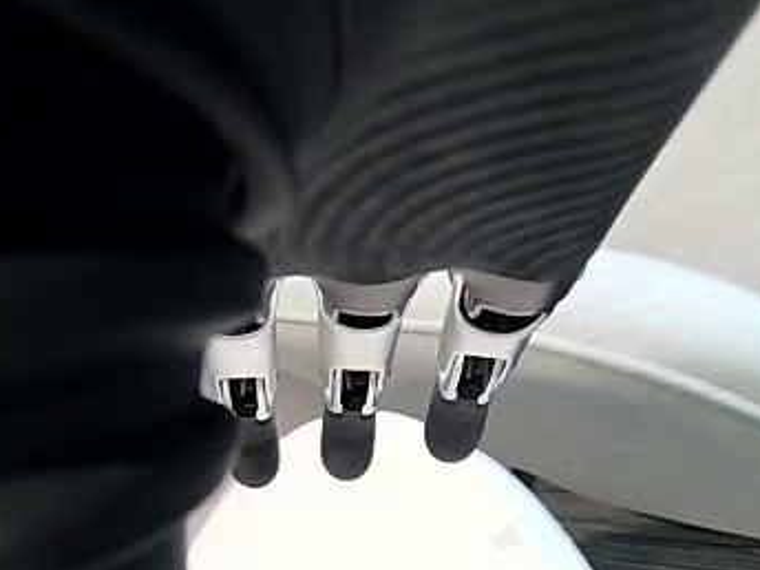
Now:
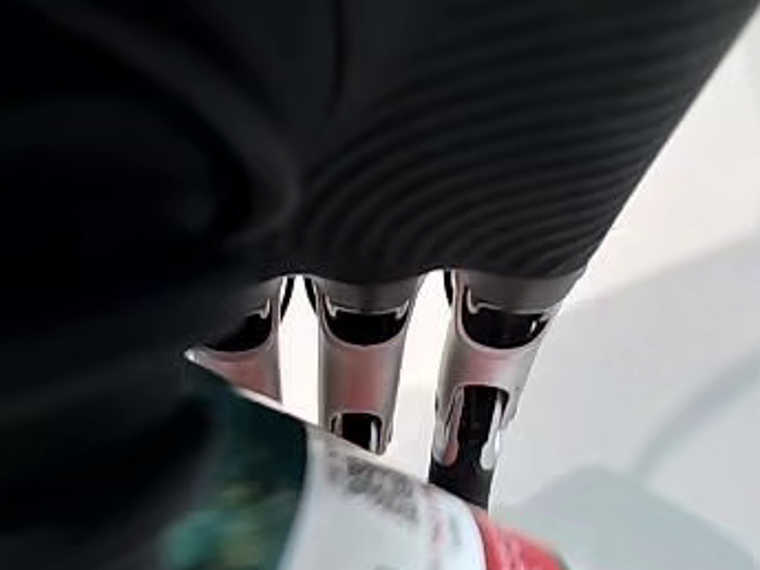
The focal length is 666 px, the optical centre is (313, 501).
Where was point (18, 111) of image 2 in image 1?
on the gripper
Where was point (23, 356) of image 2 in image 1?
on the gripper
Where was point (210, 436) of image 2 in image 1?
on the gripper
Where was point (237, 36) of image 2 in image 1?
on the gripper
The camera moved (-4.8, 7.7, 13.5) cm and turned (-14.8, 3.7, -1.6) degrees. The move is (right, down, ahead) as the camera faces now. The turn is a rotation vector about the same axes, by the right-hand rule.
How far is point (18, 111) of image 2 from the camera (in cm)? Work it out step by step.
Match in image 1: it moves with the camera, so can't triangulate
Depth ≈ 4.0 cm
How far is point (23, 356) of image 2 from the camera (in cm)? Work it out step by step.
Match in image 1: it moves with the camera, so can't triangulate
Depth ≈ 4.7 cm
